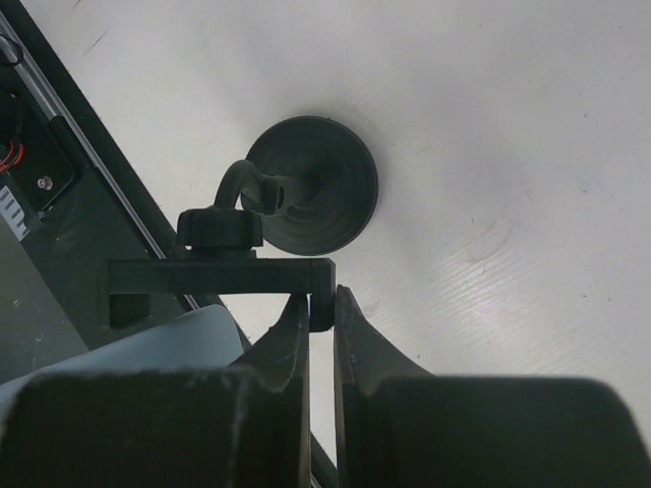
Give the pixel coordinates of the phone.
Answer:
(154, 351)

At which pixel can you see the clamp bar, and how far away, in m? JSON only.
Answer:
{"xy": [222, 276], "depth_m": 0.123}

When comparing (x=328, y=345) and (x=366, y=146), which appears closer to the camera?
(x=366, y=146)

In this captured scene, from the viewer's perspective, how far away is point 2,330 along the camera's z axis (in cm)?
45.5

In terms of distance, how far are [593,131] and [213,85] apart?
11.97 inches

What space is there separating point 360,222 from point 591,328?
0.627 feet

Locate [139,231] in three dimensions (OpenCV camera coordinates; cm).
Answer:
(-18.4, -1.8, 38.9)

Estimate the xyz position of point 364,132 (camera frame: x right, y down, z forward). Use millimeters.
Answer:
(31, -94, 319)

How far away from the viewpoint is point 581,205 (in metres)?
0.286

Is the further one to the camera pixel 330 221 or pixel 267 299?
pixel 267 299

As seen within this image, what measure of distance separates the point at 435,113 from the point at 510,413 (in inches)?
11.97

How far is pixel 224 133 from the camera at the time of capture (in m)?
0.352

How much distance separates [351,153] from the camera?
312 millimetres

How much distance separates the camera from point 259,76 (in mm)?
337

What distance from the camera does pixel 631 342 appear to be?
289 millimetres

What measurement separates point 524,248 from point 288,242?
0.610ft

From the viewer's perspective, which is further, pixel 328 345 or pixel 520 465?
pixel 328 345

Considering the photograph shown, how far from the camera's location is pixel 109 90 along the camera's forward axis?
0.378 meters

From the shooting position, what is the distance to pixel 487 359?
317 millimetres
